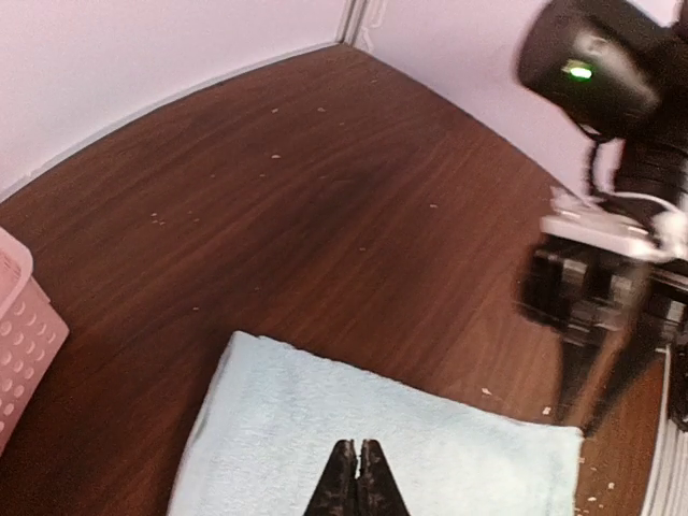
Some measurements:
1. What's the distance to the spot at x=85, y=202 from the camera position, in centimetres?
27.0 centimetres
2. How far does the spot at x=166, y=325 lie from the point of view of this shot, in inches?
9.3 inches
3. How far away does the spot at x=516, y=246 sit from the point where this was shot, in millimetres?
379 millimetres
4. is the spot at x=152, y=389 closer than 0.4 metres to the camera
Yes
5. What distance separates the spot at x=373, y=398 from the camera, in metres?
0.242 metres
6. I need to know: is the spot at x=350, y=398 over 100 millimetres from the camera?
Yes
